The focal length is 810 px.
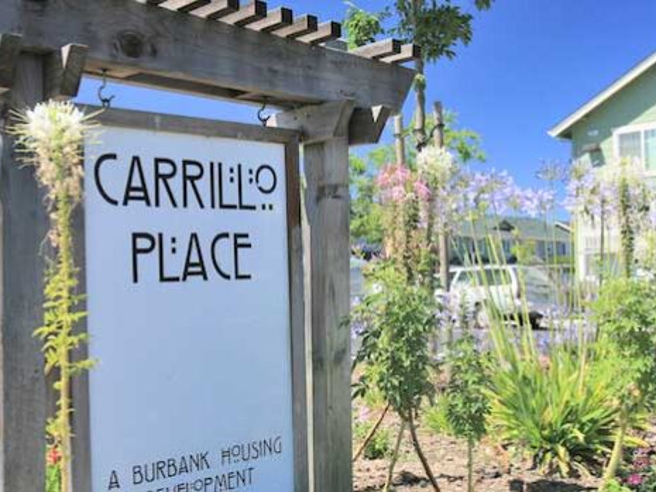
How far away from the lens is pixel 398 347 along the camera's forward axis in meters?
3.64

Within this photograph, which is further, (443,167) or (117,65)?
(443,167)

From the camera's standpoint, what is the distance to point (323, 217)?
152 inches

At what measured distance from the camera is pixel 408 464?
4.94 meters

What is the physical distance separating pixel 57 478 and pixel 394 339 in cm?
161

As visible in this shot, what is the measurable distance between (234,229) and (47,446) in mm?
1140

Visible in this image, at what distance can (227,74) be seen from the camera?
3.38 meters

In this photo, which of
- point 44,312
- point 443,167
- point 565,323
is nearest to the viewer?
point 44,312

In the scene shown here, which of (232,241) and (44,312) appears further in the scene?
(232,241)

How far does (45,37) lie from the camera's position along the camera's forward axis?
2782 mm

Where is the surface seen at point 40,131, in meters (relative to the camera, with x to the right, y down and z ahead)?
(-0.79, -0.32, 2.23)

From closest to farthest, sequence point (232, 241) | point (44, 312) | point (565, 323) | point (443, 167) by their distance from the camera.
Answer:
1. point (44, 312)
2. point (232, 241)
3. point (443, 167)
4. point (565, 323)

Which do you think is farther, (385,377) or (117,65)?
(385,377)

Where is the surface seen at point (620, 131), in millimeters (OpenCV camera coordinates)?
(7603, -2977, 21430)

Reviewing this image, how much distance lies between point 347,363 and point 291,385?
0.35m

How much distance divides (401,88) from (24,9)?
6.66ft

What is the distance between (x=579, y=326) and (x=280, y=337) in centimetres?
257

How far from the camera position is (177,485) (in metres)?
3.20

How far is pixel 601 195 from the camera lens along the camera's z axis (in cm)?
462

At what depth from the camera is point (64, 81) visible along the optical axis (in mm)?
2764

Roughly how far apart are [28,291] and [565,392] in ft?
10.9

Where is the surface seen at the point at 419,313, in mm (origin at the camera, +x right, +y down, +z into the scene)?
(412, 305, 3675)

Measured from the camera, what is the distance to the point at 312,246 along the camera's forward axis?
150 inches
